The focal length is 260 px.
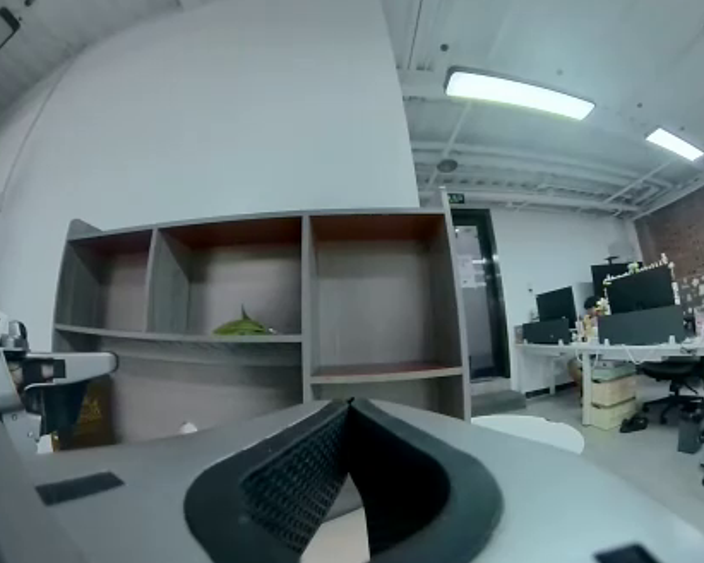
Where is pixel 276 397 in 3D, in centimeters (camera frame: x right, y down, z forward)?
(-15.5, 24.2, 50.3)

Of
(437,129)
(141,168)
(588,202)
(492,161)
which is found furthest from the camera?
(588,202)

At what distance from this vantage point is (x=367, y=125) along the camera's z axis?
0.65 meters

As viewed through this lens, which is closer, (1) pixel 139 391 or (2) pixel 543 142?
(1) pixel 139 391

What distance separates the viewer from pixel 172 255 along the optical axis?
1.594ft

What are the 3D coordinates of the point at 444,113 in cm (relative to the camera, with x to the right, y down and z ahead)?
(81.1, -145.8, 195.0)

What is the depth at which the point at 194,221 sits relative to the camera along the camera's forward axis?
1.437 feet

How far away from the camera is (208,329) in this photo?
53.2 cm

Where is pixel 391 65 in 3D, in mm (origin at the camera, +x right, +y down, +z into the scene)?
(133, -718, 707)

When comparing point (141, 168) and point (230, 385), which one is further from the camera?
point (141, 168)

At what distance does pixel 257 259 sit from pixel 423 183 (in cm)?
262.4

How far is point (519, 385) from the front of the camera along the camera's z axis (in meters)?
2.84

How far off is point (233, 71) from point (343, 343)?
95.0 cm

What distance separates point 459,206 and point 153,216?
3.46 meters

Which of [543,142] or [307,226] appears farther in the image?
[543,142]

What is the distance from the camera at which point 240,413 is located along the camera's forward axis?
496 mm

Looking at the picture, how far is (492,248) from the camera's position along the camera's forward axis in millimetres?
3179

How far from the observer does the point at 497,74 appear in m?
1.20

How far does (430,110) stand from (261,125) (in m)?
1.88

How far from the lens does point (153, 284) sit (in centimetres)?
42.5

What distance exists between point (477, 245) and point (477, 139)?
4.663 ft

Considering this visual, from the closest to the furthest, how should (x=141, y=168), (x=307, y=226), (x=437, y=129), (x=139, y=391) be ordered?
(x=307, y=226) → (x=139, y=391) → (x=141, y=168) → (x=437, y=129)

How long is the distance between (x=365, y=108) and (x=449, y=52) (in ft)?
4.87
